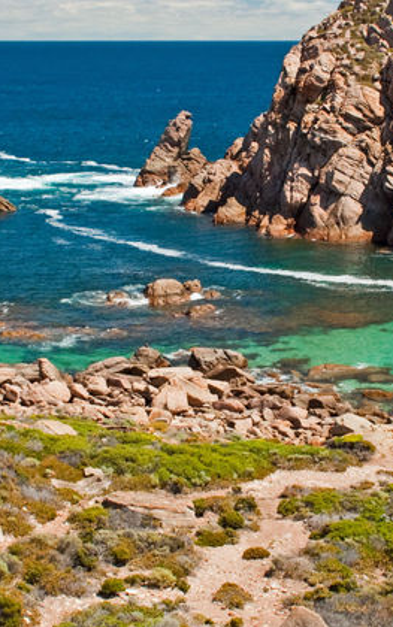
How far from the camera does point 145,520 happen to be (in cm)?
3018

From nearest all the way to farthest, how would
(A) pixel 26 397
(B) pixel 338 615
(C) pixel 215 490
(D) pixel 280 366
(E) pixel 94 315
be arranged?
1. (B) pixel 338 615
2. (C) pixel 215 490
3. (A) pixel 26 397
4. (D) pixel 280 366
5. (E) pixel 94 315

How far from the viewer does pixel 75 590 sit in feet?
80.4

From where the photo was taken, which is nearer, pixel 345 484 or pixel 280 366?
pixel 345 484

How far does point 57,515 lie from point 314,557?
9.19 m

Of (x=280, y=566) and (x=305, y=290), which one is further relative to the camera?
(x=305, y=290)

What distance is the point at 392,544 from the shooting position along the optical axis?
28.8 m

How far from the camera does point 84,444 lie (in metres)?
38.2

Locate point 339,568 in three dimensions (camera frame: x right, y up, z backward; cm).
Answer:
(456, -809, -2685)

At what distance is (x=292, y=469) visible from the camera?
38212 mm

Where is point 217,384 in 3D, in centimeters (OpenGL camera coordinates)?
(130, -437, -5212)

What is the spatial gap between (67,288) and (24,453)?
4246 cm

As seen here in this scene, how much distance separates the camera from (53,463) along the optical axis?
3516 centimetres

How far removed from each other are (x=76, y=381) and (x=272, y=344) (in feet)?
55.6

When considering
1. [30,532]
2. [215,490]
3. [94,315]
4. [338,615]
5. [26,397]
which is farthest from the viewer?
[94,315]

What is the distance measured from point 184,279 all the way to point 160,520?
50.2 meters

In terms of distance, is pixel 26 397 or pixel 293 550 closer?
pixel 293 550

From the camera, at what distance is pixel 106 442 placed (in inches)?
1535

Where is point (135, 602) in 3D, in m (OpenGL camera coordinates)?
(-1.72, -8.17, -24.22)

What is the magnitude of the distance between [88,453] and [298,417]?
14.6m

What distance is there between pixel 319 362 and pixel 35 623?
3912 cm

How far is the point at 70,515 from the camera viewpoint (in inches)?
1180

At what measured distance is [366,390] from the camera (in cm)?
5350
